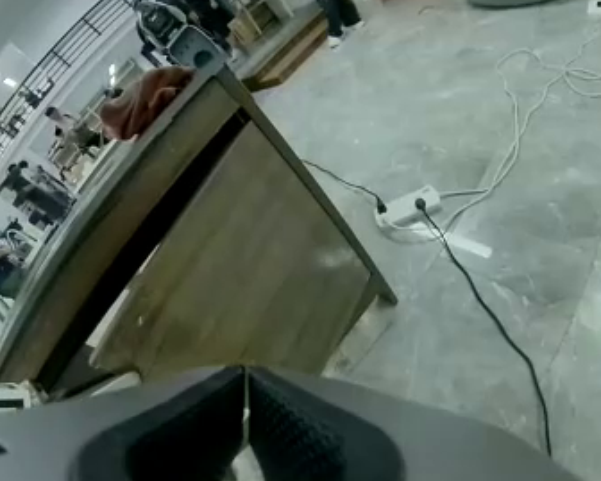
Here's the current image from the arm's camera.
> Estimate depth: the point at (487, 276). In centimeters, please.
about 69.3 centimeters
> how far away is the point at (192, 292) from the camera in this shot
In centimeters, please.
about 36.9 centimeters
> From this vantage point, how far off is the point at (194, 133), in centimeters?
about 30.2 centimeters
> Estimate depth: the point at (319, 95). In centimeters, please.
about 186.4 centimeters
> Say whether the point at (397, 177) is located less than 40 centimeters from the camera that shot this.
no
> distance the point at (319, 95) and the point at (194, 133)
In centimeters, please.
about 183.8 centimeters
